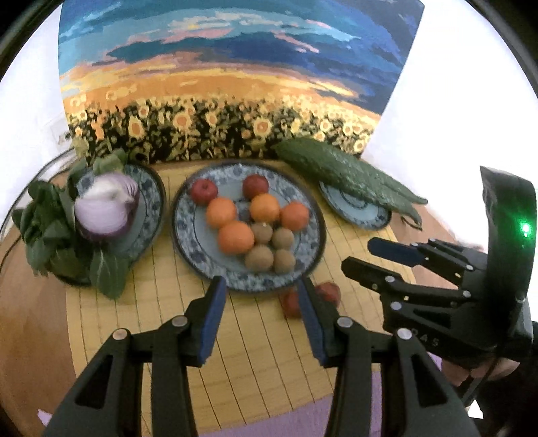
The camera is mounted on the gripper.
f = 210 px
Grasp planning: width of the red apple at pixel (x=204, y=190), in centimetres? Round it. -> 3
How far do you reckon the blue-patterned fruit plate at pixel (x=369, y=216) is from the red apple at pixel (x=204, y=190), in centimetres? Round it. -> 24
